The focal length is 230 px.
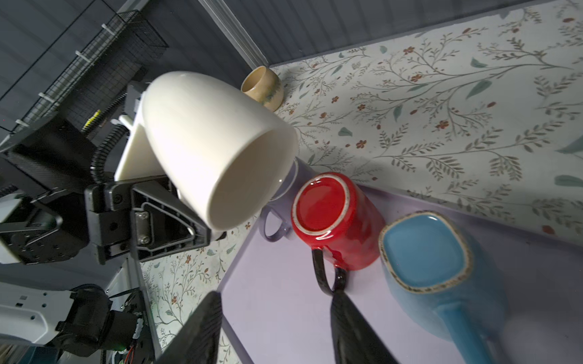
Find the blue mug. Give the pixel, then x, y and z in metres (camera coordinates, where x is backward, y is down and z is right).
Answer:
(430, 253), at (-0.156, 0.043, 0.090)

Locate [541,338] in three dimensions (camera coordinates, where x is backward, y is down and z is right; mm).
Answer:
(-183, 107, 182)

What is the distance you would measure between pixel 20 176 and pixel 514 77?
0.538 metres

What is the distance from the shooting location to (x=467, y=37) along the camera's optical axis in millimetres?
354

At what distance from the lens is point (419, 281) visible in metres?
0.151

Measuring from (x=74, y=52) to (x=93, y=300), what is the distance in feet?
1.783

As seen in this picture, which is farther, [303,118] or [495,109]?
[303,118]

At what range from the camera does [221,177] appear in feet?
0.382

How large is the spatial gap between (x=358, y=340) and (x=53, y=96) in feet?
2.488

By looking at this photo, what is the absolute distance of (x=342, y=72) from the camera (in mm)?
499

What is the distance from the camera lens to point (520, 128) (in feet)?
0.846

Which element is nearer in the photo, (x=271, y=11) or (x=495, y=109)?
(x=495, y=109)

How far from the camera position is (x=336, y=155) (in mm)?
392

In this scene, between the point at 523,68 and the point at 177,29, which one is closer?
the point at 523,68

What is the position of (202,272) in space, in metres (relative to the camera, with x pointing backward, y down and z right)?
(-0.449, 0.170, -0.181)

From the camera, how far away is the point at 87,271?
0.642m

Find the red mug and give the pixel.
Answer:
(335, 218)

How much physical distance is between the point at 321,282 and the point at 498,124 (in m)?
0.261

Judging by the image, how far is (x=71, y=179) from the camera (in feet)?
0.672
